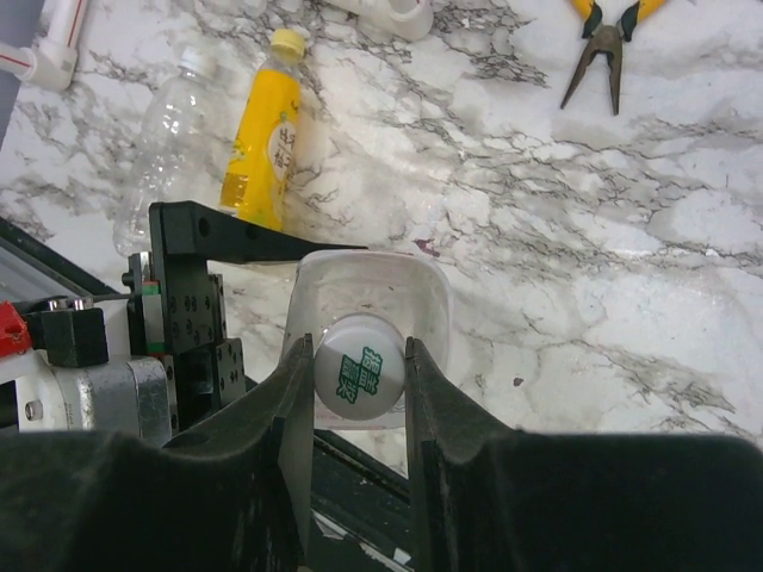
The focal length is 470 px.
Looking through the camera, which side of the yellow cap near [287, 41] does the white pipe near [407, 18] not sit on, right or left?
left
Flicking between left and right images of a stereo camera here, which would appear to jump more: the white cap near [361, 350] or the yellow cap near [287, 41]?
the white cap
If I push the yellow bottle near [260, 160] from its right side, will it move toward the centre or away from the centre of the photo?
away from the centre
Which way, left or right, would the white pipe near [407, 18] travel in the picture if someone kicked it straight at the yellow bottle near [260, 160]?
left
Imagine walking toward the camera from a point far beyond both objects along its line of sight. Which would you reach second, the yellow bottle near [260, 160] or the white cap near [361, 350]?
the white cap
